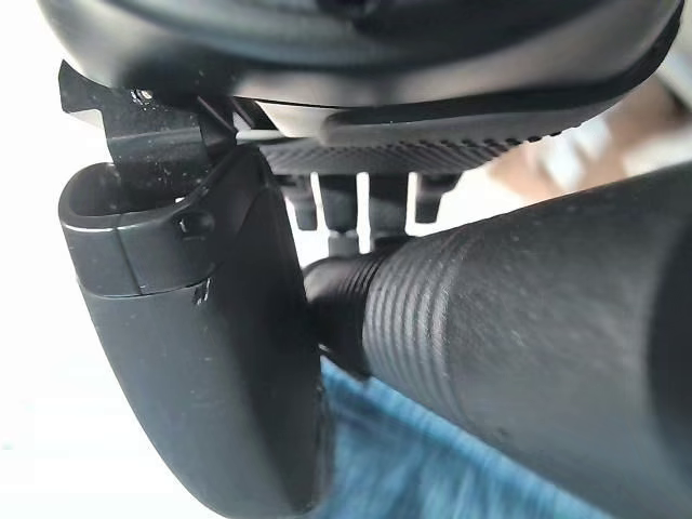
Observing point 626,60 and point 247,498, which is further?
point 247,498

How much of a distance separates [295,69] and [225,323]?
0.144ft

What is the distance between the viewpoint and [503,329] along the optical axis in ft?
0.161

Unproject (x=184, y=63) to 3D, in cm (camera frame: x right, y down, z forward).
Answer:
(-2.2, -2.8, 4.5)

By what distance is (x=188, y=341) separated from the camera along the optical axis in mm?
60

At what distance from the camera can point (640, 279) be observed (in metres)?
0.038

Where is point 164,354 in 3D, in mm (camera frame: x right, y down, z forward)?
(-34, 16, 61)

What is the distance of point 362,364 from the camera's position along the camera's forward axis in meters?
0.082

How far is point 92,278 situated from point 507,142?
0.083 m

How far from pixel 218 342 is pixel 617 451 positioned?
0.200ft

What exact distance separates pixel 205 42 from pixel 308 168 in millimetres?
63

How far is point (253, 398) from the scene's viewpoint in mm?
70

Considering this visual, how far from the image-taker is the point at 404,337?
0.066 metres

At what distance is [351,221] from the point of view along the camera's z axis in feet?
0.441

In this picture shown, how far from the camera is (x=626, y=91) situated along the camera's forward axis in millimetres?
69

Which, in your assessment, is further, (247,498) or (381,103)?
(247,498)

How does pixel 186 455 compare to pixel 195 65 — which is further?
pixel 186 455

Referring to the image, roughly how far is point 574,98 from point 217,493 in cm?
11.2

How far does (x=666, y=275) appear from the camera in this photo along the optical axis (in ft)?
0.130

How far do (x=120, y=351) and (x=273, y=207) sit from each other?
4.0 cm

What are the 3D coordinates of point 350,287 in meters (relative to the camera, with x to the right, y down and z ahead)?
(0.001, 0.005, 0.090)
